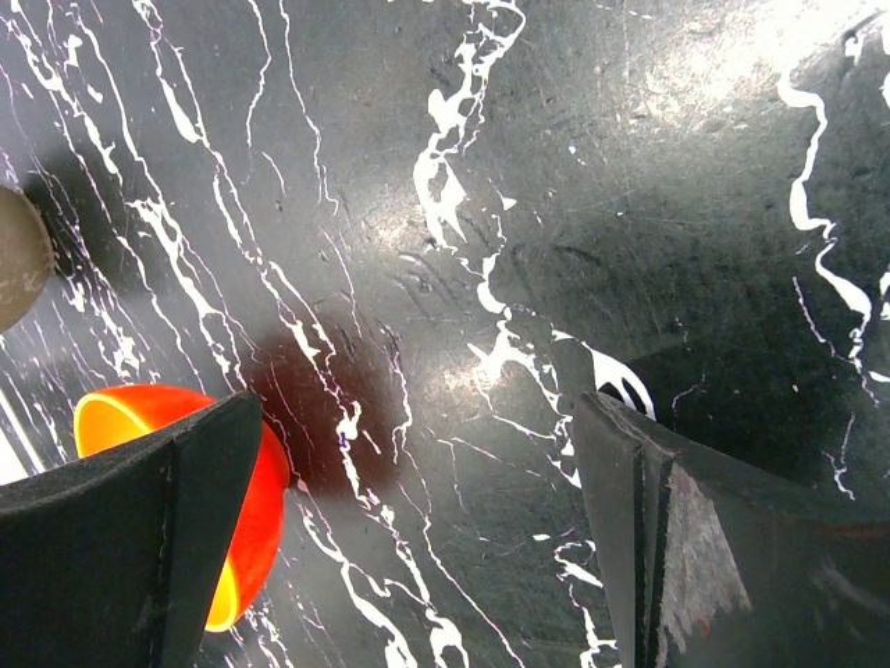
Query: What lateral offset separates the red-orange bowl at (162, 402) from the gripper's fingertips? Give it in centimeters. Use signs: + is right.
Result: -10.0
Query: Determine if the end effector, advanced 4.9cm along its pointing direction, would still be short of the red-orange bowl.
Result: No.
